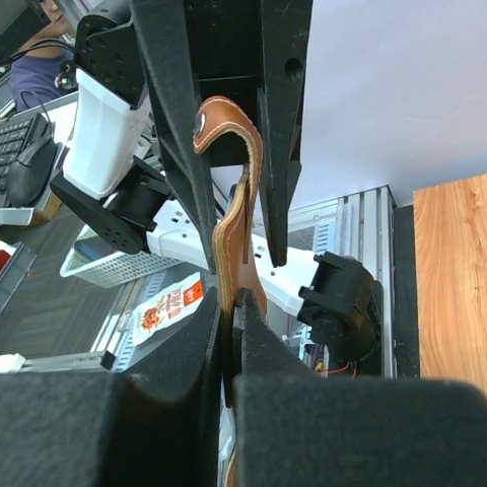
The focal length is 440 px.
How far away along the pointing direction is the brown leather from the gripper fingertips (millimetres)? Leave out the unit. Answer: 62
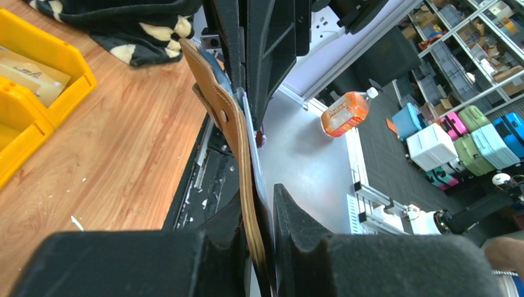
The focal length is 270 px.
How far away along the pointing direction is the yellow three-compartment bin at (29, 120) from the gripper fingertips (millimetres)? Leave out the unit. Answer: 177
